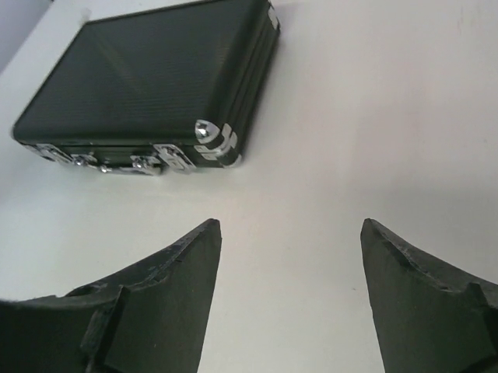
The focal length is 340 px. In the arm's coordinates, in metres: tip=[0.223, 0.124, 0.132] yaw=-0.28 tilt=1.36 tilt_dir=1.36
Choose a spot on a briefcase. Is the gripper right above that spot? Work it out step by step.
Briefcase: pixel (142, 108)
Going straight down, the gripper lands at: (344, 278)
Offset right in the image ≈ -0.180 m
Offset up in the image ≈ 0.165 m
Image right, in the arm's axes = (cos(yaw), sin(yaw)) = (cos(-0.28), sin(-0.28)) = (0.961, -0.276)
Image up, in the arm's axes = (-sin(yaw), cos(yaw)) = (0.276, 0.961)
Move = offset right * image right + offset up * image up = -0.180 * (0.961, -0.276) + 0.165 * (0.276, 0.961) = (-0.127, 0.208) m
New position = tip + move = (0.223, 0.124) + (-0.127, 0.208) = (0.096, 0.332) m
Distance to move = sqrt((-0.127)^2 + 0.208^2) = 0.244 m
Lined up (within 0.02 m)? 0.244 >= 0.02, so no
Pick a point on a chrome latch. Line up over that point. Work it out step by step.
Chrome latch: pixel (173, 157)
Going straight down, the gripper lands at: (344, 278)
Offset right in the image ≈ -0.160 m
Offset up in the image ≈ 0.125 m
Image right, in the arm's axes = (cos(yaw), sin(yaw)) = (cos(-0.28), sin(-0.28)) = (0.961, -0.276)
Image up, in the arm's axes = (-sin(yaw), cos(yaw)) = (0.276, 0.961)
Move = offset right * image right + offset up * image up = -0.160 * (0.961, -0.276) + 0.125 * (0.276, 0.961) = (-0.119, 0.164) m
New position = tip + move = (0.223, 0.124) + (-0.119, 0.164) = (0.104, 0.288) m
Distance to move = sqrt((-0.119)^2 + 0.164^2) = 0.203 m
Lined up before moving (within 0.02 m)? 0.203 >= 0.02, so no
